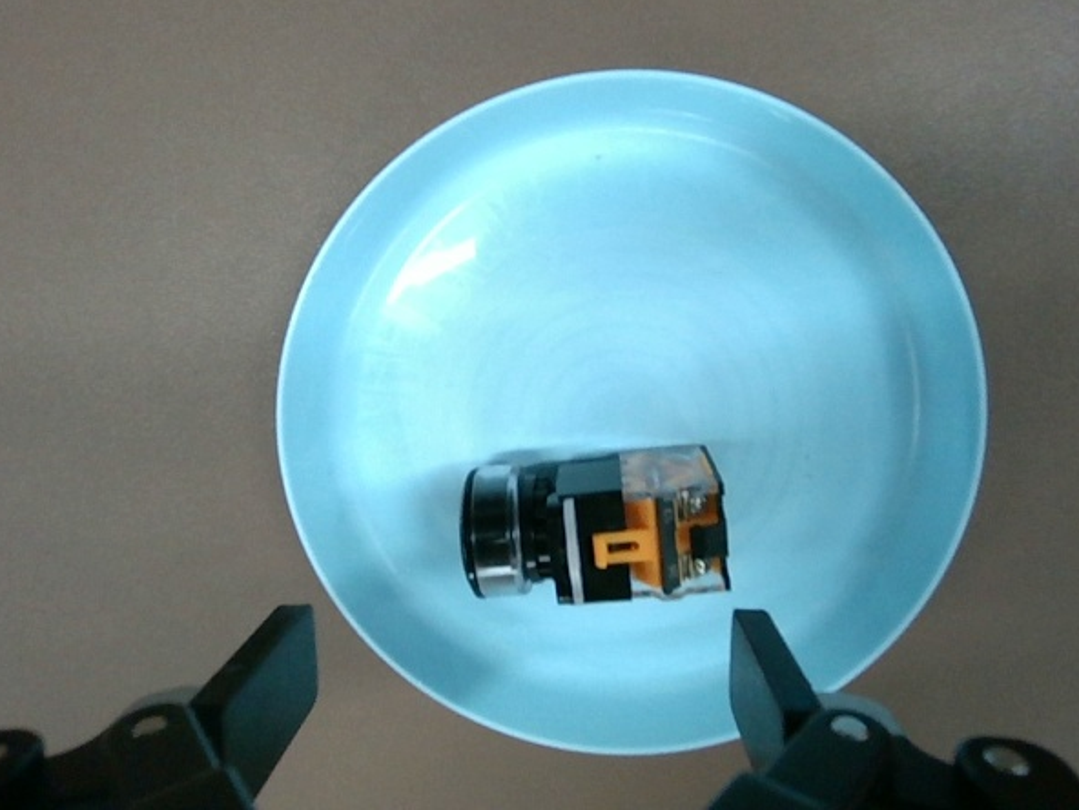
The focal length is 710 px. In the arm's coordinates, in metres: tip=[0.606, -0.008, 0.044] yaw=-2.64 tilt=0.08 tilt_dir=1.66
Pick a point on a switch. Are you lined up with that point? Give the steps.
Switch: at (598, 529)
Going straight down, the gripper lands at: (530, 605)
Offset right in the picture ≈ 0.018 m
Offset up in the picture ≈ 0.022 m
Picture right, in the arm's axes = (cos(yaw), sin(yaw)) = (cos(-2.64), sin(-2.64)) = (-0.877, -0.481)
Picture up, in the arm's axes = (-sin(yaw), cos(yaw)) = (0.481, -0.877)
Move = offset right × picture right + offset up × picture up = 0.018 × (-0.877, -0.481) + 0.022 × (0.481, -0.877) = (-0.005, -0.028) m
New position = tip + move = (0.606, -0.008) + (-0.005, -0.028) = (0.601, -0.036) m
Length of the move = √((-0.005)² + (-0.028)²) = 0.028 m
Lined up (within 0.02 m)? 0.028 ≥ 0.02, so no
